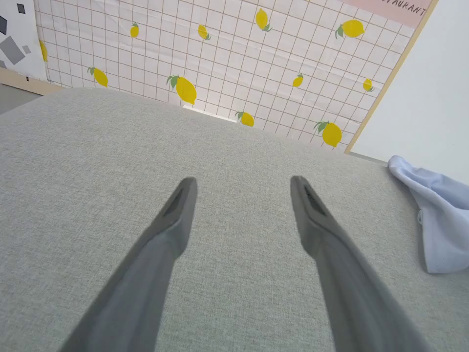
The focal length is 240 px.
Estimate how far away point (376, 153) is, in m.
1.150
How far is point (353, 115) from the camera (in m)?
0.892
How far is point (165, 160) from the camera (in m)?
0.290
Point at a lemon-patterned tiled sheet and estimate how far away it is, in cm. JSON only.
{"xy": [279, 64], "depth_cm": 82.7}
